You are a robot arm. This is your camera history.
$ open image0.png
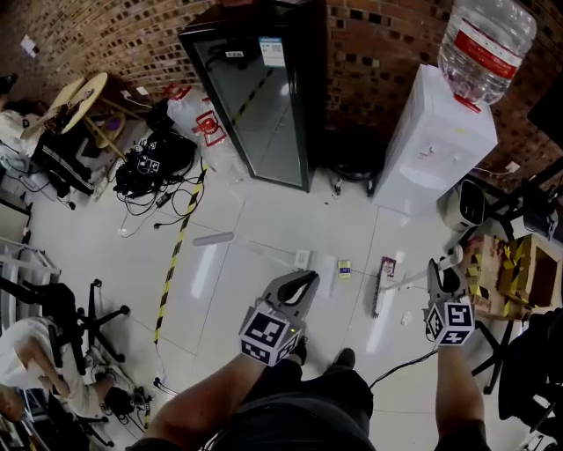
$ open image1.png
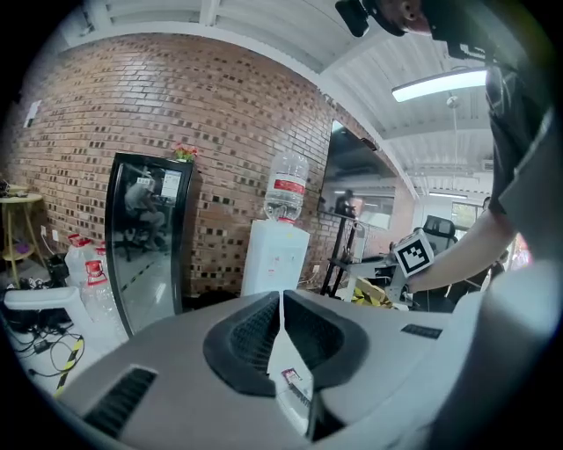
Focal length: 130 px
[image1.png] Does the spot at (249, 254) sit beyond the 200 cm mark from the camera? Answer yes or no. no
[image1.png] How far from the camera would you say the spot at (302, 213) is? around 132.3 cm
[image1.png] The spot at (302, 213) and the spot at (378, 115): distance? around 247.9 cm
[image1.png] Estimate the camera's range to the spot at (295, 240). around 79.9 cm
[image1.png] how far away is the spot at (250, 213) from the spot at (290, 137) around 80.2 cm
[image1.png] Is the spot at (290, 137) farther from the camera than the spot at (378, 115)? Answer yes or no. no
